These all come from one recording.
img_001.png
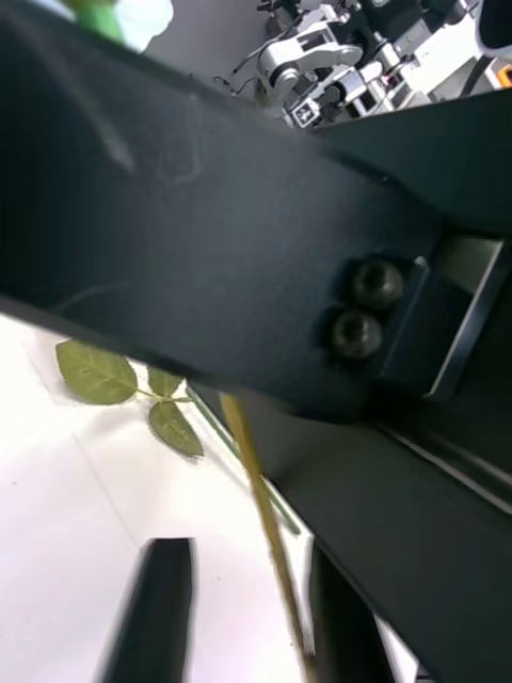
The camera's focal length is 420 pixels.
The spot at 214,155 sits 4.1 cm from the camera.
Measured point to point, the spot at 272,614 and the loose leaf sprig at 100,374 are 23.1 cm apart.
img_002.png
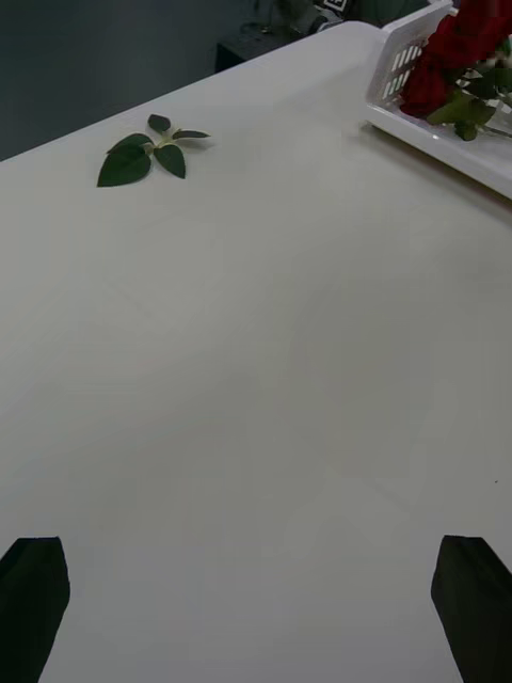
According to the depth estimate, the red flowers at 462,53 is 57.9 cm from the camera.
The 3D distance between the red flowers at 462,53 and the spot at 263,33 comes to 205.7 cm.
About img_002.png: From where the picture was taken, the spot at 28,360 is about 32.9 cm away.
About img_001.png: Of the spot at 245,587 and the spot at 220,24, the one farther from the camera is the spot at 220,24.
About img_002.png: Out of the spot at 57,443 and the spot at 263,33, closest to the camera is the spot at 57,443.
